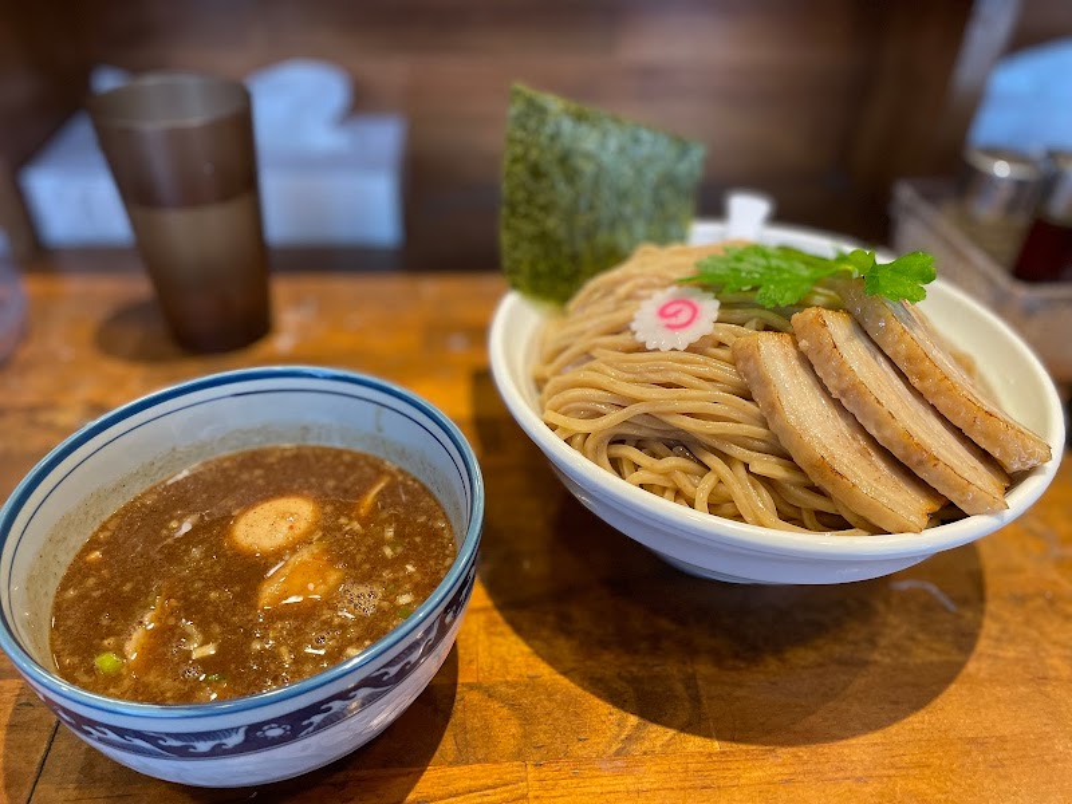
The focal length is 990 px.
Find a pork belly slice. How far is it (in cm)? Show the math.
Pixel: (831, 437)
Endpoints: (737, 341), (917, 531)
Apparent span = sqrt((917 - 737)^2 + (531 - 341)^2) = 262 px
True span: about 8.1 cm
Depth = focal length * true span / apparent span = 990 * 8.1 / 262 = 30.6 cm
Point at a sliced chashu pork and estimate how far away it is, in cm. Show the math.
Pixel: (942, 377)
Endpoints: (838, 283), (1036, 465)
Apparent span = sqrt((1036 - 838)^2 + (465 - 283)^2) = 269 px
True span: about 8.5 cm
Depth = focal length * true span / apparent span = 990 * 8.5 / 269 = 31.3 cm
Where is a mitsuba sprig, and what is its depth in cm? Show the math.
Pixel: (808, 271)
Endpoints: (682, 279), (934, 276)
Apparent span = sqrt((934 - 682)^2 + (279 - 276)^2) = 252 px
True span: about 8.7 cm
Depth = focal length * true span / apparent span = 990 * 8.7 / 252 = 34.2 cm
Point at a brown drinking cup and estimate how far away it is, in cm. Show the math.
Pixel: (190, 201)
Endpoints: (156, 73), (231, 346)
Apparent span = sqrt((231 - 156)^2 + (346 - 73)^2) = 283 px
True span: about 12.8 cm
Depth = focal length * true span / apparent span = 990 * 12.8 / 283 = 44.8 cm
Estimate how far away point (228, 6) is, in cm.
63.2
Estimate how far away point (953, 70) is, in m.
0.587
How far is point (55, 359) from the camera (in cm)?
46.2
